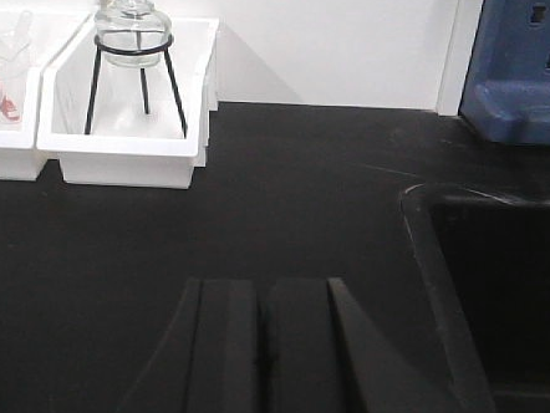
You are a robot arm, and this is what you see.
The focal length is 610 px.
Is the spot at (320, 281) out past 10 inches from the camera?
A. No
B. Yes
A
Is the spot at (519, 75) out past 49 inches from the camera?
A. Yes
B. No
B
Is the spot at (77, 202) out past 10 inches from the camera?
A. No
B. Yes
B
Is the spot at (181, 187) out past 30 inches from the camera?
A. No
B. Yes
A
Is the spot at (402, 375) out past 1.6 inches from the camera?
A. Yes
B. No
A
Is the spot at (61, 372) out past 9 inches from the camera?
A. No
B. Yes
B
